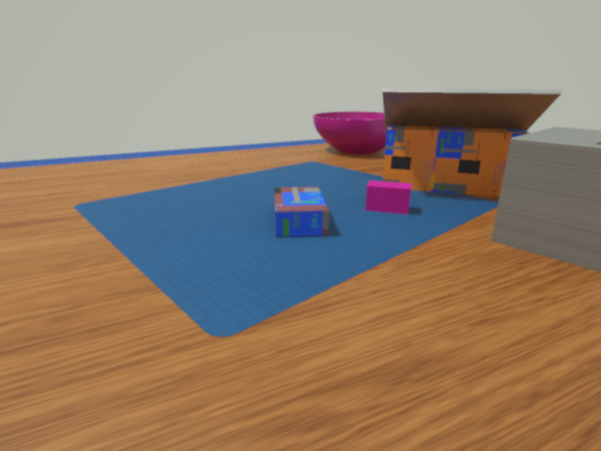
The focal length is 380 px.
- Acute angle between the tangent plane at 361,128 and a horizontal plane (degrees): 76 deg
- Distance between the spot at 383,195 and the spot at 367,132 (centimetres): 24 centimeters
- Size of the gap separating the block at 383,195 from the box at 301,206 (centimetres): 4 centimeters
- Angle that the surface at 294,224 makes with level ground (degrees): 90 deg
